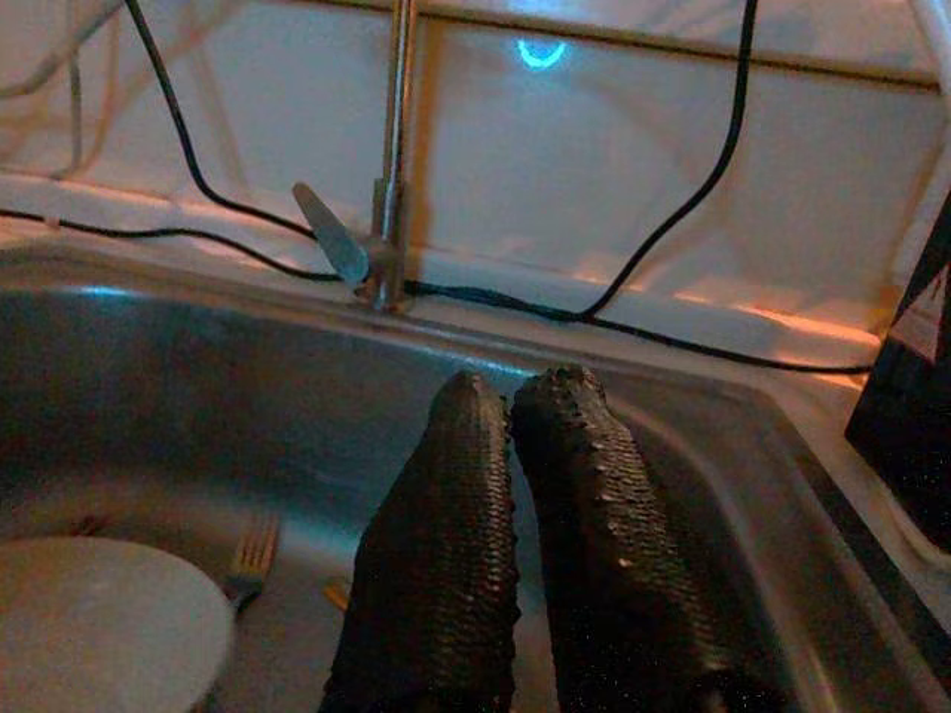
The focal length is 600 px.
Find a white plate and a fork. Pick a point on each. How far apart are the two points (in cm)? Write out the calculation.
White plate: pixel (116, 627), depth ≈ 31.0 cm
Fork: pixel (253, 560), depth ≈ 41.6 cm
Difference across the image ≈ 3.2 cm
Depth difference = 41.6 − 31.0 = 10.6 cm
Total distance = √(difference across the image² + depth difference²) = √(3.2² + 10.6²) = 11.1 cm
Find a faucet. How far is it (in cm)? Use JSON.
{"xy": [367, 260], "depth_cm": 38.1}
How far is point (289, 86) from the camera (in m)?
0.429
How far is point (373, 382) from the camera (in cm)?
39.4
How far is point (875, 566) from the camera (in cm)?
22.6
